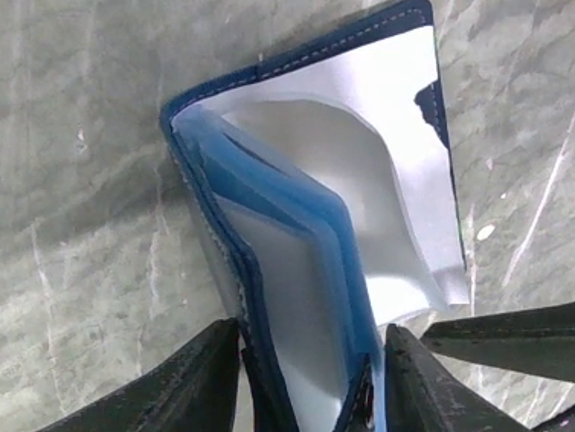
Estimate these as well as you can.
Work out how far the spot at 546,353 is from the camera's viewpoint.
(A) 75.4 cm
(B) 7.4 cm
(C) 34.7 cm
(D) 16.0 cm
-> (D)
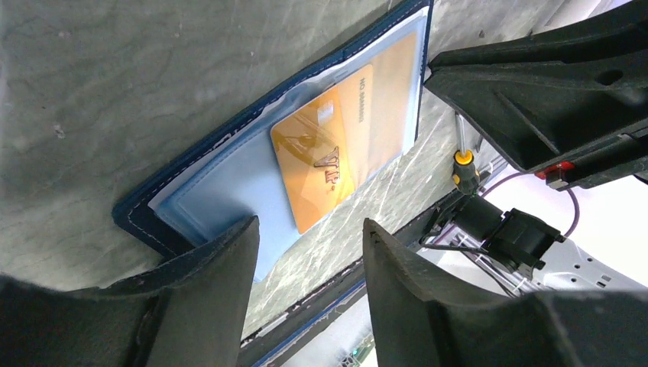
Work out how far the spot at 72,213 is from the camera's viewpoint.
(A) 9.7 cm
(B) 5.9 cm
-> (A)
